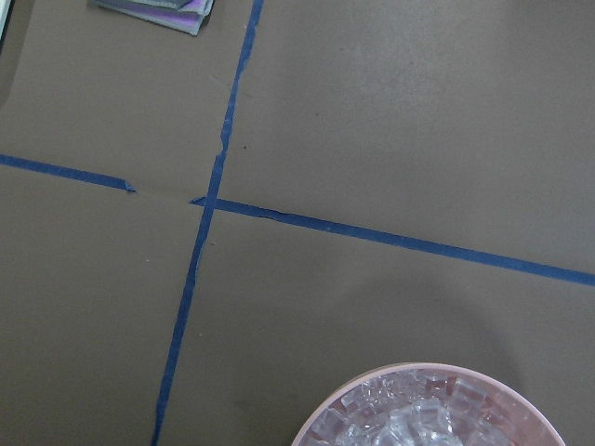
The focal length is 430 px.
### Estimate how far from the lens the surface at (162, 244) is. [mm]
405 mm

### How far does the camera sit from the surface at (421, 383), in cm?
33 cm

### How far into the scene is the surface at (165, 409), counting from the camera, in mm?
391 mm

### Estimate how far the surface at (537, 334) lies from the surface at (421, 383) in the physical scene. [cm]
13 cm

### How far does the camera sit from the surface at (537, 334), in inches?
15 in

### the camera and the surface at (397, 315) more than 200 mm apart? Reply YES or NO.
YES

